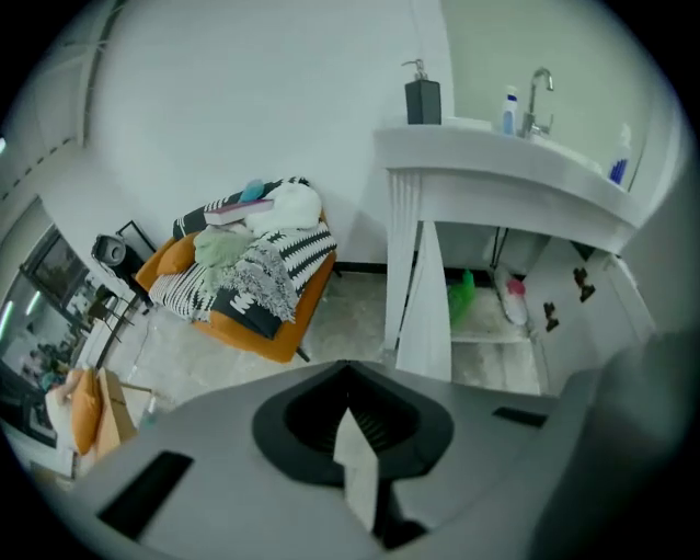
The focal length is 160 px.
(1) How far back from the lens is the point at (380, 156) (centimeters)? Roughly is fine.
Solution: approximately 18 cm
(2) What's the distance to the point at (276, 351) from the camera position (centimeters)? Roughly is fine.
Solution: approximately 55 cm
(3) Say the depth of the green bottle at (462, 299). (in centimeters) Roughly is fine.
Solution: approximately 45 cm
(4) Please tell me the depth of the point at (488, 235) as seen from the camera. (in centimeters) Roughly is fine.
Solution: approximately 65 cm
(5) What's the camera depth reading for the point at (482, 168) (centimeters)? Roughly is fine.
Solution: approximately 15 cm
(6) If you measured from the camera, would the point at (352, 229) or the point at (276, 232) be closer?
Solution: the point at (276, 232)
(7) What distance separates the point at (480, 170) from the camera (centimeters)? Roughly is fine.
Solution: approximately 15 cm
